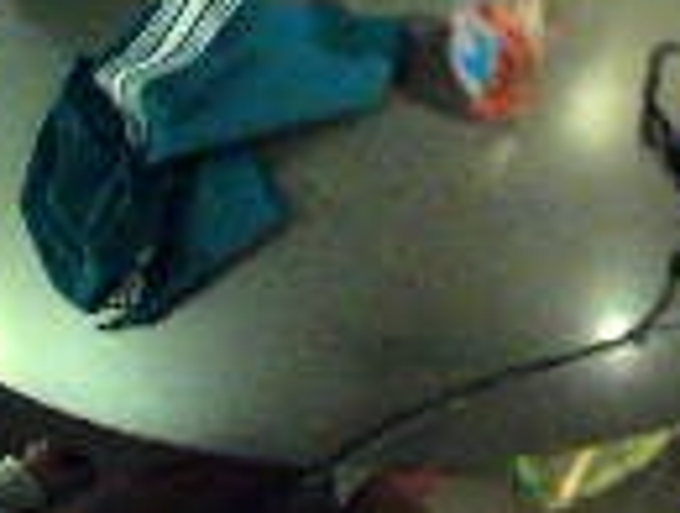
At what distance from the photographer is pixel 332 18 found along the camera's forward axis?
0.385 meters

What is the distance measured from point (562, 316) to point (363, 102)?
24.0 centimetres

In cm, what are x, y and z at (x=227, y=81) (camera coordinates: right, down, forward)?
(-11.1, -15.1, 37.0)

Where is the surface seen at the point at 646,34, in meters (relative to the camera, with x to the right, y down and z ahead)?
(0.305, -0.225, 0.316)

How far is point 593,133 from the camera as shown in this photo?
1.044ft

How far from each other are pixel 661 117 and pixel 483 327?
253 millimetres

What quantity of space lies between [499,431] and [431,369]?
7.4 cm

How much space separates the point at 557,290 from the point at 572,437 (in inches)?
4.81

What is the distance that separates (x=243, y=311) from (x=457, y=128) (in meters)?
0.244

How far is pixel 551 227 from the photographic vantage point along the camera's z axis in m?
0.316

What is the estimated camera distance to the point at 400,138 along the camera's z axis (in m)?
0.363

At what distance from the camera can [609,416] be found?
282mm

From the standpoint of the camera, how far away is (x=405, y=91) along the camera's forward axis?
369 millimetres

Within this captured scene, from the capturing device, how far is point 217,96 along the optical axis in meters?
0.357

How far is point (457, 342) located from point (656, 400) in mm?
173

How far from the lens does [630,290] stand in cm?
29.1

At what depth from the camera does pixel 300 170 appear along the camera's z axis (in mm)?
379

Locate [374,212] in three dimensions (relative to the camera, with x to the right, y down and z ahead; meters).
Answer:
(0.028, -0.037, 0.357)

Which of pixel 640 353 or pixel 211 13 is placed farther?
pixel 211 13
